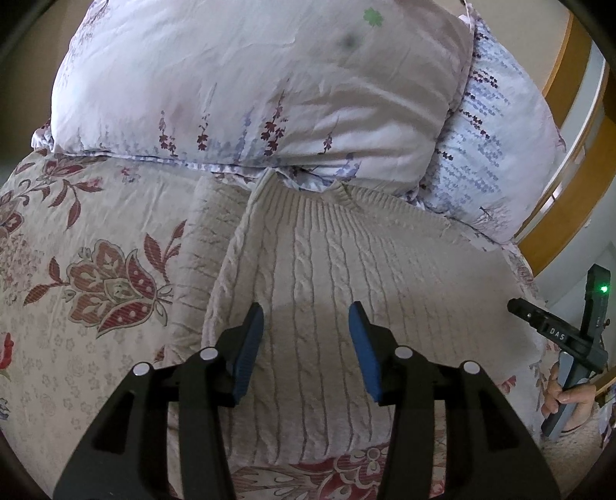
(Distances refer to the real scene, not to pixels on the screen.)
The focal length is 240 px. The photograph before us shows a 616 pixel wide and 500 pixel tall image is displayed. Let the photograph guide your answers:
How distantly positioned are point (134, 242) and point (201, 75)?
14.5 centimetres

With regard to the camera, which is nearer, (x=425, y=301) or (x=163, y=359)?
(x=163, y=359)

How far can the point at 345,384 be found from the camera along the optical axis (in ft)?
0.386

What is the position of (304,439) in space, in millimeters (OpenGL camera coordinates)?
(-1, -94, -91)

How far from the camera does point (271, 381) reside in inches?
4.14

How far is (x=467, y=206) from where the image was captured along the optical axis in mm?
351

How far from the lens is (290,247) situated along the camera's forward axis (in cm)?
17.2

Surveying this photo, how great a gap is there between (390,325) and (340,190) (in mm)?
168

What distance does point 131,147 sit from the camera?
0.570 ft

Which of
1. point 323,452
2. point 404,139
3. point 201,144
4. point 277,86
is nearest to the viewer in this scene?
point 323,452

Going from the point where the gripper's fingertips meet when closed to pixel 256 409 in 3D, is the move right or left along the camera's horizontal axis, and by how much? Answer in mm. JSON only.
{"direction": "left", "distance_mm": 23}

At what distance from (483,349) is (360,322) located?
0.592 feet

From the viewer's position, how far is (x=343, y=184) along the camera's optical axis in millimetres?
267

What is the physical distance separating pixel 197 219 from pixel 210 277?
0.153 ft

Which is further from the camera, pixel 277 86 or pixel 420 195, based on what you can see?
pixel 420 195

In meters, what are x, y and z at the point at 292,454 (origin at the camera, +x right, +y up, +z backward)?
(-0.007, -0.100, -0.084)

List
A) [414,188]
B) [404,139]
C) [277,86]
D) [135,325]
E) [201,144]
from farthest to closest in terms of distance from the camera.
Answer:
[414,188] → [404,139] → [201,144] → [277,86] → [135,325]

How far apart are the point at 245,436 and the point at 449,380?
8.8 cm

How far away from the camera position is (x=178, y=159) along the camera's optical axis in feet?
0.681

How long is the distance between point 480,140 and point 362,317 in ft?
1.239

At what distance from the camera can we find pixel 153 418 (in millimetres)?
47

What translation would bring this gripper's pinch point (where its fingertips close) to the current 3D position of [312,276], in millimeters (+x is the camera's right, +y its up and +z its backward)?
(4, 18, -31)

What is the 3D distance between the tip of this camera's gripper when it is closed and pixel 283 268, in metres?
0.039

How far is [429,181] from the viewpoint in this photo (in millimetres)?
334

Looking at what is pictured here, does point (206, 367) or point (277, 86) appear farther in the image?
point (277, 86)

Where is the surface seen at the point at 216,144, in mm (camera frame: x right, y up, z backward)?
(-84, 101, -195)

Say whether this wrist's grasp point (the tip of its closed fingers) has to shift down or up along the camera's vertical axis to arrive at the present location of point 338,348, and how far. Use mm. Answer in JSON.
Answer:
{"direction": "down", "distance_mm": 23}
